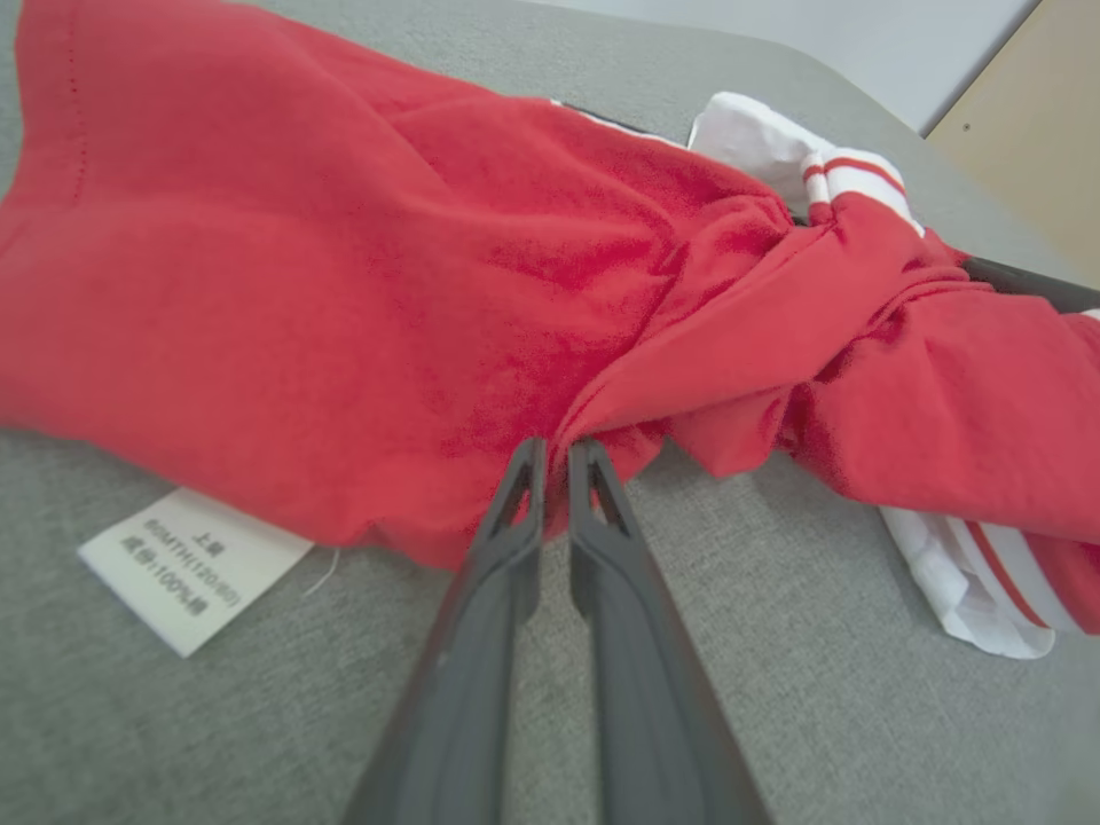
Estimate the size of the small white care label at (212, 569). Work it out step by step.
Actual size: about 2.7 cm
Opposite edges: (151, 503), (247, 607)
Size in pixels = sqrt((247 - 151)^2 + (607 - 503)^2) = 142 px
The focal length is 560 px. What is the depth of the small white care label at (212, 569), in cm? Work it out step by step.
Depth = focal length * actual size / size in pixels = 560 * 2.7 / 142 = 10.6 cm
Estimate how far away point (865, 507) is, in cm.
17.8
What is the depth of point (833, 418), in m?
0.134
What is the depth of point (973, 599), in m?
0.172
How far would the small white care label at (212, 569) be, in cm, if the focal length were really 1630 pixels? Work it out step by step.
Depth = focal length * actual size / size in pixels = 1630 * 2.7 / 142 = 31.0 cm
